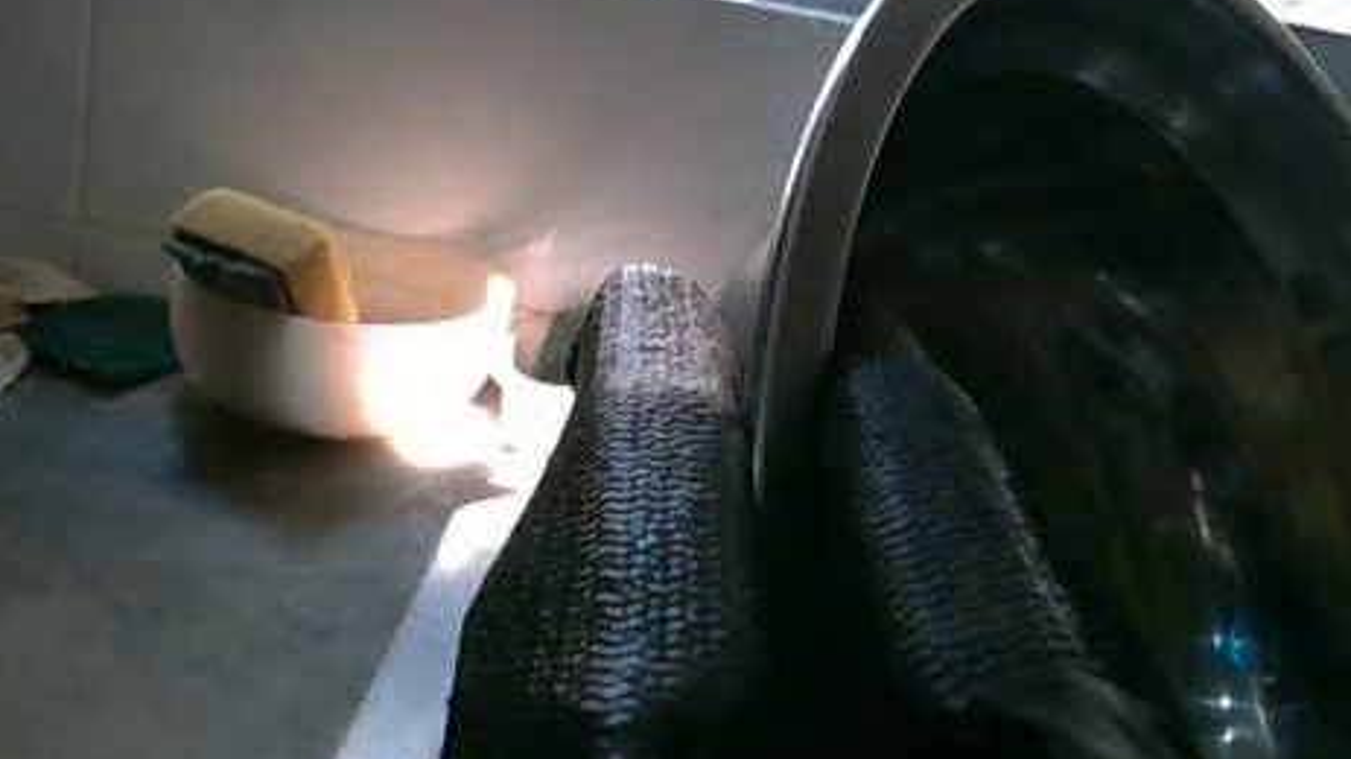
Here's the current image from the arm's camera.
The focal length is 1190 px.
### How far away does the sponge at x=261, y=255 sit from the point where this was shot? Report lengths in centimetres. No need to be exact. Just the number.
43

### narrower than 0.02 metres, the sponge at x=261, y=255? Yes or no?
no

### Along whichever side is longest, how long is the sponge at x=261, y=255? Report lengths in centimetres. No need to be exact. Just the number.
7

